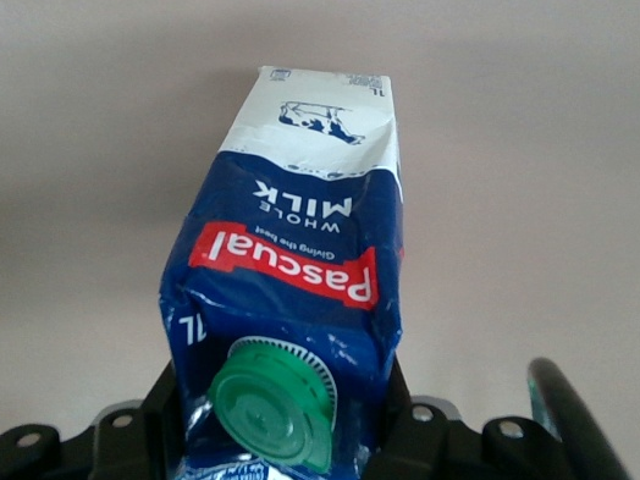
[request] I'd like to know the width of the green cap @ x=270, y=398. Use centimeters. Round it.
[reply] about 3 cm
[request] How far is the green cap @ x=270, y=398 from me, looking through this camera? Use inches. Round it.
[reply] about 4 in
